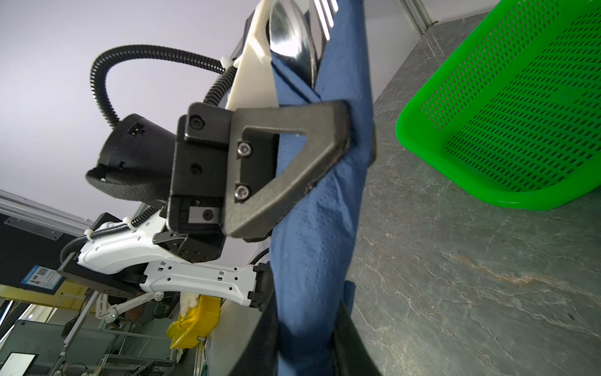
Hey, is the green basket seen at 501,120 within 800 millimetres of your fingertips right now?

yep

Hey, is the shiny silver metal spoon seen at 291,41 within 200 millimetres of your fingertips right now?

yep

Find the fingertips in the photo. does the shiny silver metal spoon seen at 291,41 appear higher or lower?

higher

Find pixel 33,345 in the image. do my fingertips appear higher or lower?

higher

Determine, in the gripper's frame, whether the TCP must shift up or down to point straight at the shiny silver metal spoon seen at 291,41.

up

